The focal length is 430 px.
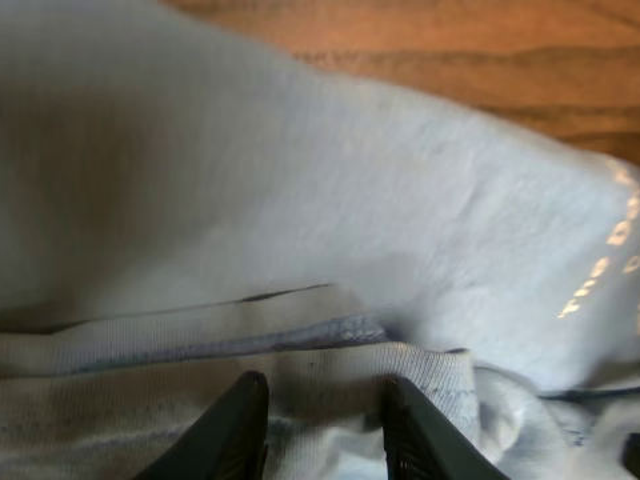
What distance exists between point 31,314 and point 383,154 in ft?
0.275

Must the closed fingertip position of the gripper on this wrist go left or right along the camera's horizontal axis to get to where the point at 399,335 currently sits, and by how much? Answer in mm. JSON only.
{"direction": "right", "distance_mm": 20}

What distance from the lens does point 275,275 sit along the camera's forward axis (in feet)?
0.336

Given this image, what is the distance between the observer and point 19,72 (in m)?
0.080

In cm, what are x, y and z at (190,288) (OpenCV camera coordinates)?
(-2.9, 1.1, 9.7)

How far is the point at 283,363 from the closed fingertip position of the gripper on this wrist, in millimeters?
12

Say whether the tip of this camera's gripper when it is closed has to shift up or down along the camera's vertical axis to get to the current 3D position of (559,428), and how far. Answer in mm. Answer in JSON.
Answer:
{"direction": "down", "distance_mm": 27}

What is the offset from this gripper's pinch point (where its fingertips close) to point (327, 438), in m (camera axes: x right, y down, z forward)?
(0.001, 0.012, 0.006)

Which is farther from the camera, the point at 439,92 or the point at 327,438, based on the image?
the point at 439,92

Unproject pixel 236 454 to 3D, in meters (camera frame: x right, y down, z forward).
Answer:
(-0.014, 0.036, 0.072)

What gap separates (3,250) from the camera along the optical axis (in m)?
0.085

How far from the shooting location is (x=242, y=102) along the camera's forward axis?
9.0 cm

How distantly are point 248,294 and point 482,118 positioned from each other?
0.074 m

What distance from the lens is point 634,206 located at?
0.122m

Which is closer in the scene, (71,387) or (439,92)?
(71,387)

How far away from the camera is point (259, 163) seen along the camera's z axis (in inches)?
3.72

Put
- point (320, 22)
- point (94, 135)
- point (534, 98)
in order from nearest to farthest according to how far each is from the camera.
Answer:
point (94, 135), point (320, 22), point (534, 98)

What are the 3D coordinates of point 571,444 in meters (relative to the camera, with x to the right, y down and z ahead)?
(0.084, 0.068, 0.141)

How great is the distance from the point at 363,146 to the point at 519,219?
48mm

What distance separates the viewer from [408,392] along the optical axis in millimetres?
83

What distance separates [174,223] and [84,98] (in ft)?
0.094

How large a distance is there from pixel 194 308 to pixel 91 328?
0.021m

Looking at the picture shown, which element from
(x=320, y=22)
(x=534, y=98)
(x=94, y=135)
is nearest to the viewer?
(x=94, y=135)

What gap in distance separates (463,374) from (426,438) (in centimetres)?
4.9

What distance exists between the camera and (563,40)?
0.434 ft

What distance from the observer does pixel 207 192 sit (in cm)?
9.2

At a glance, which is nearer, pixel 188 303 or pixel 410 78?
pixel 188 303
